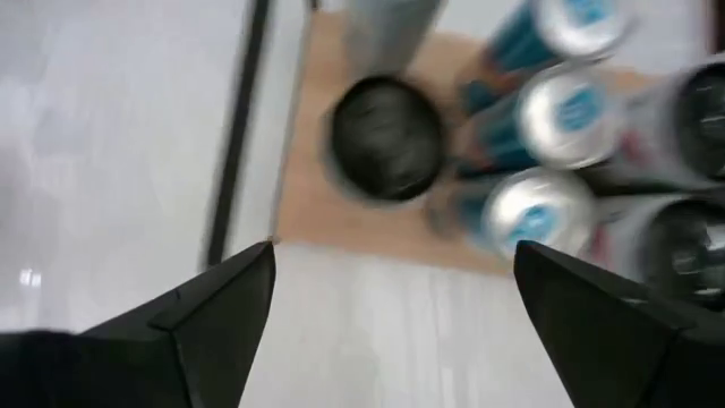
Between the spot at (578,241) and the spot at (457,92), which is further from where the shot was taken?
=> spot at (457,92)
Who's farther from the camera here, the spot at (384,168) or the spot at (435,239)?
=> spot at (435,239)
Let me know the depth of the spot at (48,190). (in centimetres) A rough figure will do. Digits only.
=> 34
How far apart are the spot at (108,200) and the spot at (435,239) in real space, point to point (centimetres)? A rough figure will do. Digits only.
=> 30
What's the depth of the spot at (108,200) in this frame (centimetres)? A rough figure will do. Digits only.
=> 34
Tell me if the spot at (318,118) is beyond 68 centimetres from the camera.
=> no
